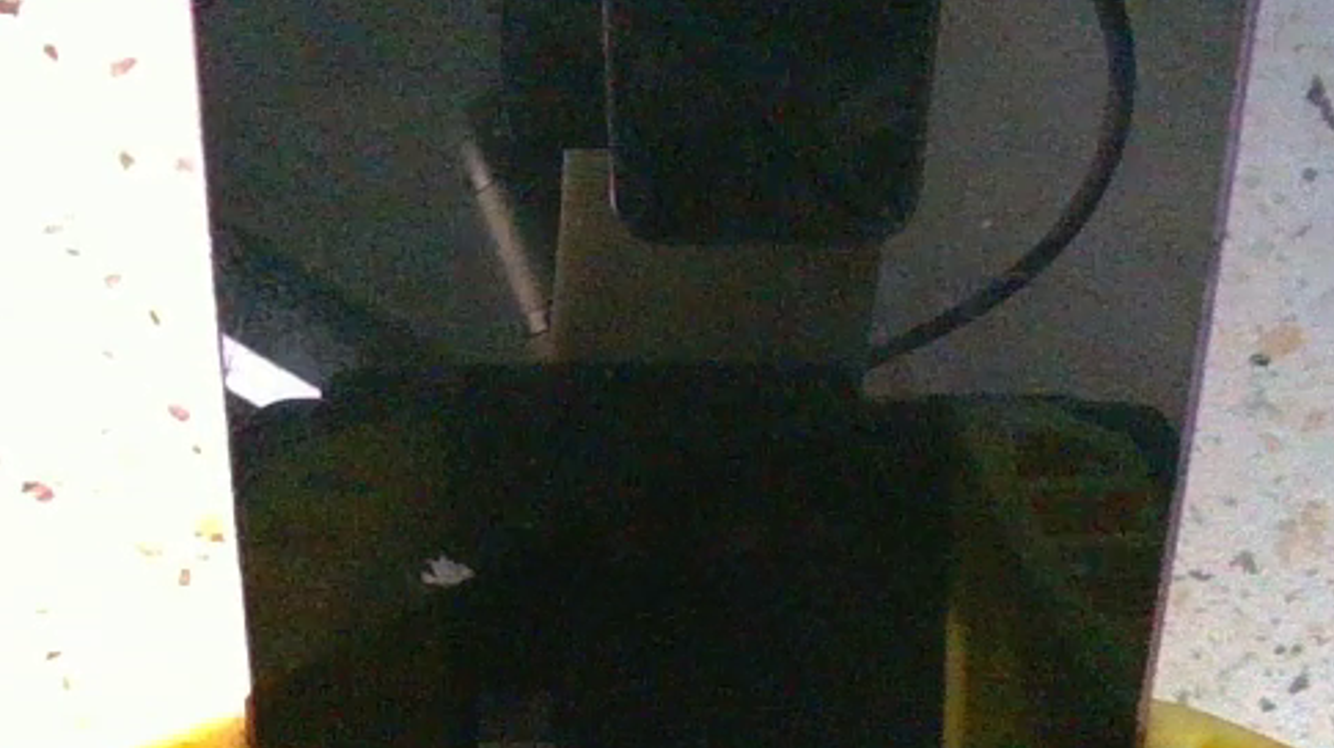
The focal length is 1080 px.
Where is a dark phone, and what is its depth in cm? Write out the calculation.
Position in the image: (768, 42)
Endpoints: (609, 79), (931, 79)
Apparent size = 931 - 609 = 322 px
Actual size ≈ 2.2 cm
Distance from the camera = focal length · actual size / apparent size = 1080 · 2.2 / 322 = 7.4 cm
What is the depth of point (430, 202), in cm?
7.7
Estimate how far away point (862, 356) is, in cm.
7.8
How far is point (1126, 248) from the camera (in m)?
0.083
